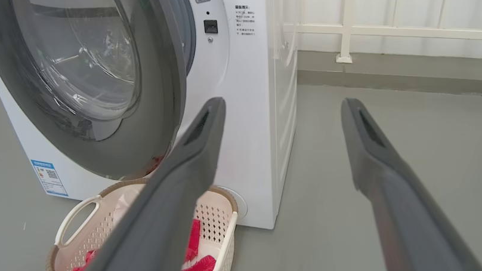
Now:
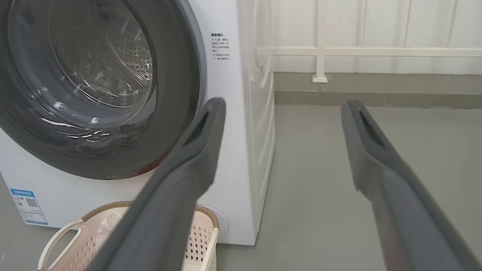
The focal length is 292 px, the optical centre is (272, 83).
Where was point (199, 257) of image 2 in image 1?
[217, 238]
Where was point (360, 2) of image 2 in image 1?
out of view
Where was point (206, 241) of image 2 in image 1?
[224, 223]
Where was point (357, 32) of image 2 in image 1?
[386, 10]
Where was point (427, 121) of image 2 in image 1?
[458, 108]
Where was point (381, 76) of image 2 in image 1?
[409, 58]
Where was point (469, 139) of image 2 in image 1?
out of view
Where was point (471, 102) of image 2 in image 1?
out of view
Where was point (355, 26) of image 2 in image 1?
[385, 4]
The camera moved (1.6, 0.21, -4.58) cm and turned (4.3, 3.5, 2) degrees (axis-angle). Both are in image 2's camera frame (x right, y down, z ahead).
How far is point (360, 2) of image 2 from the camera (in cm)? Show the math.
Same point in image 1: out of view, so can't triangulate
Depth: about 145.9 cm
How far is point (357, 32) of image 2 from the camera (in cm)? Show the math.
Same point in image 1: (386, 10)
Lens distortion: small
Without the rotation = (386, 10) rotated by (-4.3, -3.5, -2) degrees = (362, 31)
Shift in x = 362 - 357 = 5 px, too small to triangulate
Depth: about 150.8 cm
